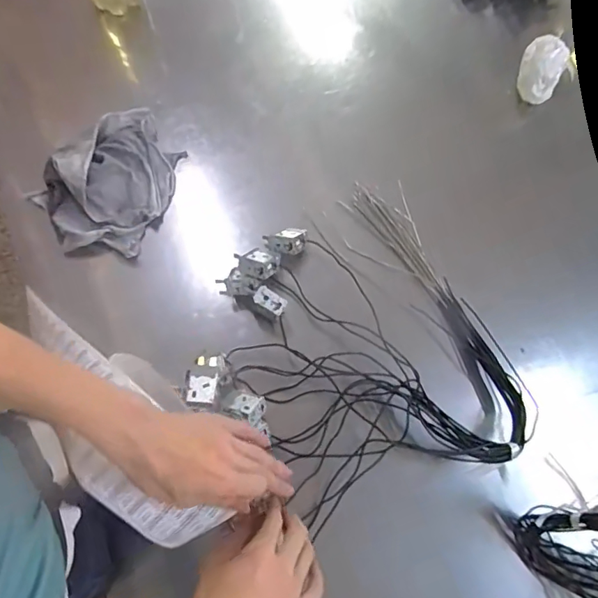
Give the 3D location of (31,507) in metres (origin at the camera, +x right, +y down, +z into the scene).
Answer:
(-0.213, 0.166, 0.380)

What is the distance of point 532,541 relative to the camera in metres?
0.564

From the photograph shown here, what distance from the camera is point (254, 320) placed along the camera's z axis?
0.617 m

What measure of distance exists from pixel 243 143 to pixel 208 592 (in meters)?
0.559

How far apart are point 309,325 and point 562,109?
52.6 cm

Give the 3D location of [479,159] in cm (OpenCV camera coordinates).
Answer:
(30.8, -23.8, 81.6)

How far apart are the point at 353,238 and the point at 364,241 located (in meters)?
0.017

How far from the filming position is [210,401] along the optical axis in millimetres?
520

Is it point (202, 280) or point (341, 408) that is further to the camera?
point (202, 280)

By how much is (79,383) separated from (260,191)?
0.385 metres

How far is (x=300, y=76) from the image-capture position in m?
0.754

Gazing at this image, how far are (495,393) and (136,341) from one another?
465 mm

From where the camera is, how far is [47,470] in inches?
16.59

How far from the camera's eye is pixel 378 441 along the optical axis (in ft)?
1.809

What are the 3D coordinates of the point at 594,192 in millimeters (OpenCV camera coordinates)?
(463, -168, 747)

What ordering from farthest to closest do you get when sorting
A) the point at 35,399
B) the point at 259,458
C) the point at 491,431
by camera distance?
the point at 491,431
the point at 259,458
the point at 35,399

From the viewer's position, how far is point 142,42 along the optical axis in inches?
31.88

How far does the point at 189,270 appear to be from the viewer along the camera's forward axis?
651 mm

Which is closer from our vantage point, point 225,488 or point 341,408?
point 225,488

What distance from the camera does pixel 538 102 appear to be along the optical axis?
0.734 metres

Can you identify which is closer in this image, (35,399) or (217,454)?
(35,399)

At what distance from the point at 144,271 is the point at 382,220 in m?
0.336

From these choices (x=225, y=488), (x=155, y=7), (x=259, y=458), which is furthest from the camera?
(x=155, y=7)
